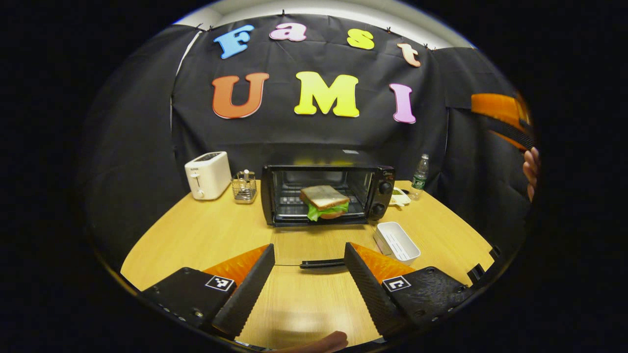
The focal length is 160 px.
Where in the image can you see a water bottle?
[420, 177]

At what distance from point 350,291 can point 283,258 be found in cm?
16.2

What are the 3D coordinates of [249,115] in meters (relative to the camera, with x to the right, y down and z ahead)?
(-0.302, -0.354, 0.662)

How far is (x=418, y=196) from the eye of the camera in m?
0.51

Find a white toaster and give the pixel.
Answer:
[208,174]

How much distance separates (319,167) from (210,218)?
36.9 cm

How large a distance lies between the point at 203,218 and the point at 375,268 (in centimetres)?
48.5

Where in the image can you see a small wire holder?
(244, 186)

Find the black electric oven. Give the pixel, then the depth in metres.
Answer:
(379, 188), 0.356 metres

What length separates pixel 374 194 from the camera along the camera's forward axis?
366mm

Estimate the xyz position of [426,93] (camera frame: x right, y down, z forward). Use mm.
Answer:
(743, -635, 654)

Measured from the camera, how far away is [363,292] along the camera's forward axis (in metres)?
0.08

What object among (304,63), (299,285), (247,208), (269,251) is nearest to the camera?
(269,251)

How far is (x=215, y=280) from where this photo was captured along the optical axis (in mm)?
60

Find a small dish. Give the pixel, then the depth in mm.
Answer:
(400, 197), 505 mm

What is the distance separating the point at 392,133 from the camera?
742 mm

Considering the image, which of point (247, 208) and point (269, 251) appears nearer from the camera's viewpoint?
point (269, 251)

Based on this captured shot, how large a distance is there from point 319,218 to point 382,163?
0.59 meters

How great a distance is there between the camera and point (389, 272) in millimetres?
79

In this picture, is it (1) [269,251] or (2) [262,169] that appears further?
(2) [262,169]

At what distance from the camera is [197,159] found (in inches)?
19.28

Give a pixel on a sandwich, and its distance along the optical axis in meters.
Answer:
[325,201], 0.386 meters

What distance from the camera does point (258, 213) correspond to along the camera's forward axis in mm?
449
